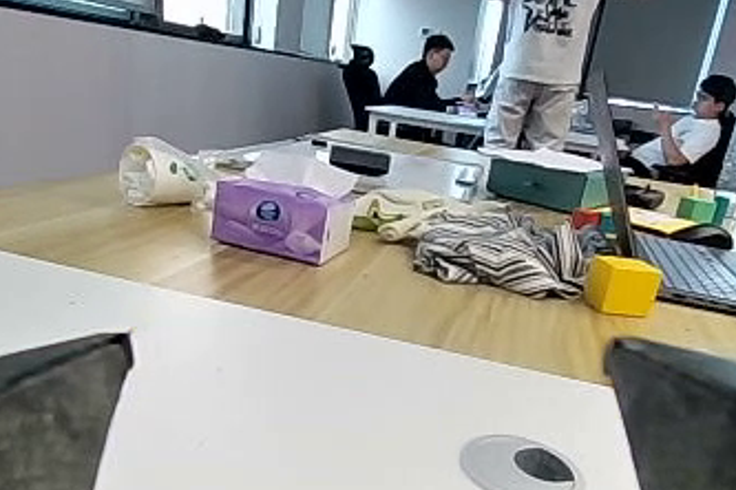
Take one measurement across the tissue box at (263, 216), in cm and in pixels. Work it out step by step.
Physical size ≈ 13.3 cm
Opposite edges: (215, 207), (349, 233)
Size in the image = √((349 - 215)² + (233 - 207)²) = 136 px
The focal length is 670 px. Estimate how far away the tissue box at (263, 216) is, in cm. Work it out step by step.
Distance = focal length · physical size / size in the image = 670 · 13.3 / 136 = 65.5 cm
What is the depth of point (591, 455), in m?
0.326
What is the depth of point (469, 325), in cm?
52.1
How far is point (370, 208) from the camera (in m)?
0.776
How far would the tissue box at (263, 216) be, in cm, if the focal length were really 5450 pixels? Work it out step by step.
Distance = focal length · physical size / size in the image = 5450 · 13.3 / 136 = 533.0 cm
